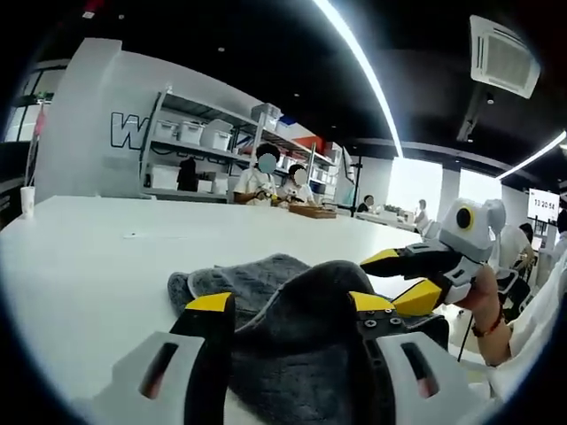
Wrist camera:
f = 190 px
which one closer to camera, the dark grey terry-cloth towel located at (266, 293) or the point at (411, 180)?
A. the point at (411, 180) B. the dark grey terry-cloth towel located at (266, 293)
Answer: B
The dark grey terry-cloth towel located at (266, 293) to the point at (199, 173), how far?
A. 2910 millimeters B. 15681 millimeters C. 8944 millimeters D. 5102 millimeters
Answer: A
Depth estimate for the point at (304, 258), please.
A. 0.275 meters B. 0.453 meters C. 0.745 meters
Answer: B
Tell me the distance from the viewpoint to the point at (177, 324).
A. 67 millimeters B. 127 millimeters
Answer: A
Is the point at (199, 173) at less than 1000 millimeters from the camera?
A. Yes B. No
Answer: B
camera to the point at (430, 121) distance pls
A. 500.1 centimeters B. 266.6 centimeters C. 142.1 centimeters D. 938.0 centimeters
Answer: B
